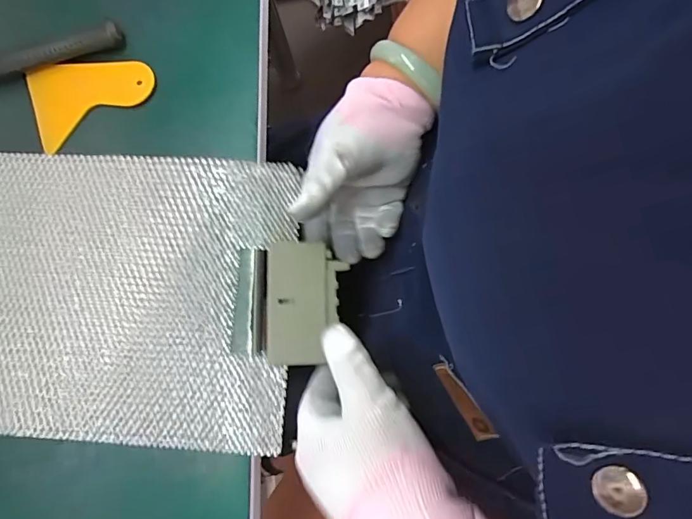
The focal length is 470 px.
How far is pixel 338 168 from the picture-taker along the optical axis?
1.060 feet

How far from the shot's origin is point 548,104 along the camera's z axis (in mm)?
170

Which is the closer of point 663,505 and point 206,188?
point 663,505

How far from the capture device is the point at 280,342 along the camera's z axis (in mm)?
327

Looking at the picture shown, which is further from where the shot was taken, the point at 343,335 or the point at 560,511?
the point at 343,335

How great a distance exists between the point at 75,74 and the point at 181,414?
28.3 cm

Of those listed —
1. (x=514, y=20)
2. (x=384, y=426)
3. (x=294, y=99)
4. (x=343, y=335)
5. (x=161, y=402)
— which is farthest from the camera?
(x=294, y=99)

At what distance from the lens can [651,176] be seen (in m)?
0.142

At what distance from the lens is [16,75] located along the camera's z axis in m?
0.381

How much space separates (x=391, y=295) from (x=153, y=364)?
178 mm

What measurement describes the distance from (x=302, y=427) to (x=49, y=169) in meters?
0.269

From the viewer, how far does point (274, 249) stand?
0.342m

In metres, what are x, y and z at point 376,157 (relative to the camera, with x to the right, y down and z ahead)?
(0.021, -0.073, 0.338)

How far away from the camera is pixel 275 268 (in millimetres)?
337

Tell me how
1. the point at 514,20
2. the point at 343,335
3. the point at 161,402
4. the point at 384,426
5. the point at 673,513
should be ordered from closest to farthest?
the point at 673,513
the point at 514,20
the point at 384,426
the point at 343,335
the point at 161,402

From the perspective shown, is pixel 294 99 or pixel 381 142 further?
pixel 294 99

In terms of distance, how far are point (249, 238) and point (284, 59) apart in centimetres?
87.5

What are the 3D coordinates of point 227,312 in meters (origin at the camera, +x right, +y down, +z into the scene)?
(-0.083, 0.038, 0.334)

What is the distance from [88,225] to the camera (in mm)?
348

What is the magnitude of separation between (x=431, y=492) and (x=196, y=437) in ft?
0.550

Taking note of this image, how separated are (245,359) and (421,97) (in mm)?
219

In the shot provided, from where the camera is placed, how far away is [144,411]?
0.317m

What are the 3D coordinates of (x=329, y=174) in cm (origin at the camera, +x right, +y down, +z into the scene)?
(-1.1, -5.8, 32.1)
